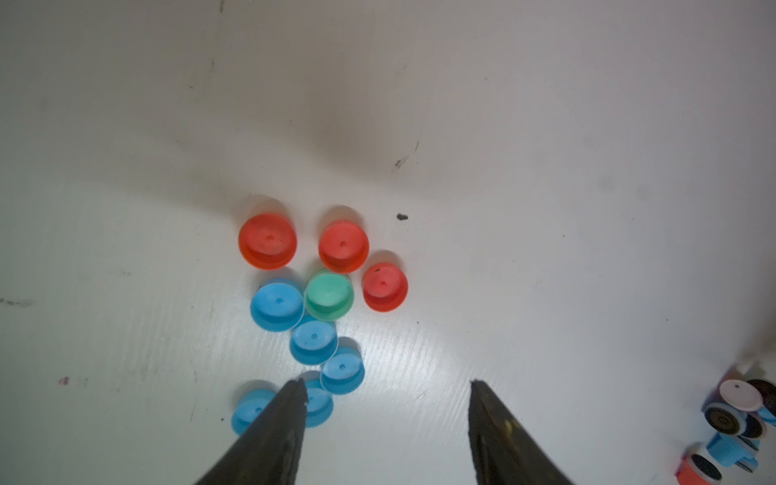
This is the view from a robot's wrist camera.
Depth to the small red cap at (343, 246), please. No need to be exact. Roughly 14 centimetres.
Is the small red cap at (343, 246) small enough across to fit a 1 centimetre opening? No.
